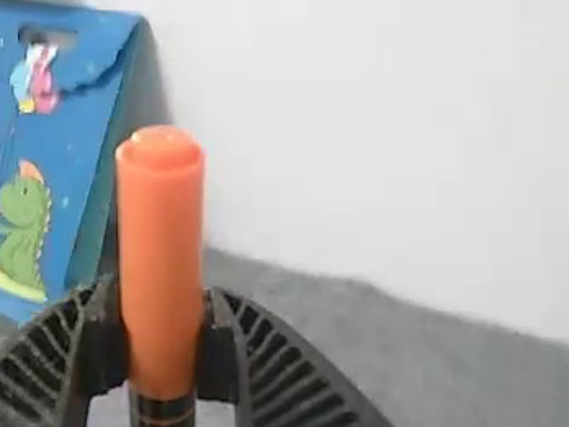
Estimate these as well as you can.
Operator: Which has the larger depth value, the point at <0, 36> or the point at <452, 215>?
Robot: point at <0, 36>
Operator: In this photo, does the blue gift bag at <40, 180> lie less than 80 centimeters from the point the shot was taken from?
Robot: Yes.
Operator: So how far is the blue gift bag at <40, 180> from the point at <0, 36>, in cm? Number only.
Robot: 15.5
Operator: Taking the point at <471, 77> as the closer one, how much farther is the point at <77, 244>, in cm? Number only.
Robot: 11.3
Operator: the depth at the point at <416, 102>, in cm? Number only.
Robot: 49.4
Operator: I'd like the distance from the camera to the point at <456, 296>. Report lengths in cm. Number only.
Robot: 55.9
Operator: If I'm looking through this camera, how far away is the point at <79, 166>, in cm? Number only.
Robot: 58.3
